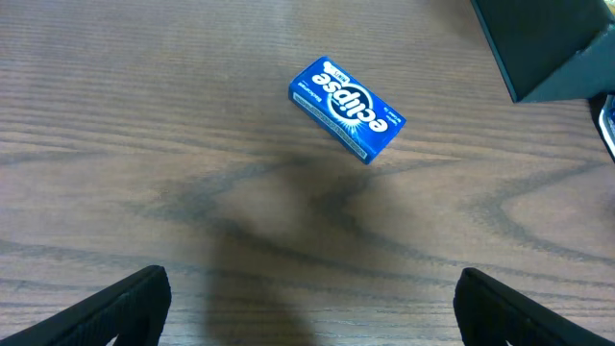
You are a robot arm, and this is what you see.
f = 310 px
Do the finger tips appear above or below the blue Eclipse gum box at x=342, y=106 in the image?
below
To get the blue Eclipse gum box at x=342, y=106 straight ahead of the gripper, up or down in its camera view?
up
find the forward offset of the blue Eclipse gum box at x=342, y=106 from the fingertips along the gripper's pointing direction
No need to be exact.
137 millimeters
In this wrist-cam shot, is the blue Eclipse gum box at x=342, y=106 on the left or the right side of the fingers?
right
